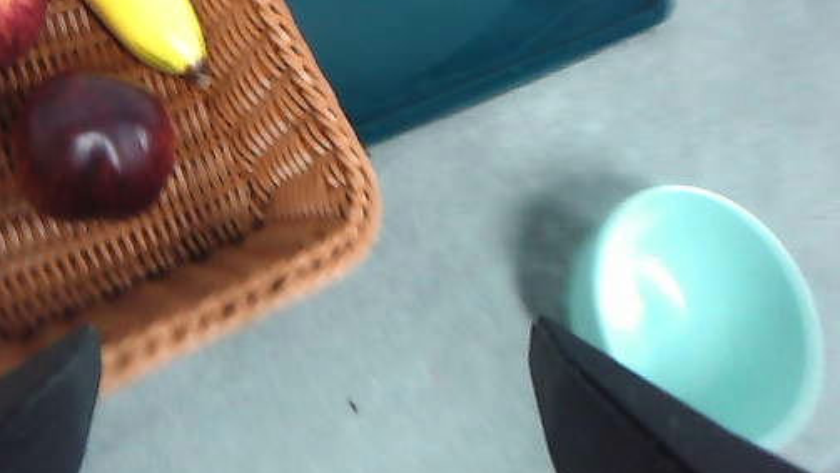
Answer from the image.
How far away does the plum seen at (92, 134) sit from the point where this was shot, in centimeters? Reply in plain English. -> The camera is separated from the plum seen at (92, 134) by 27.7 cm.
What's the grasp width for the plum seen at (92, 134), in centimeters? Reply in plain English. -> The estimated width of the plum seen at (92, 134) is 5.8 cm.
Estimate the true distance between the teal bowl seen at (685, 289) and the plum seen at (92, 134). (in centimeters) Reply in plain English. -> The plum seen at (92, 134) lies at a distance from the teal bowl seen at (685, 289) of about 32.3 cm.
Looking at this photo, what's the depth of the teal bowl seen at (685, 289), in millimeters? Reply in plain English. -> Relative to the camera, the teal bowl seen at (685, 289) sits at a depth of 414 mm.
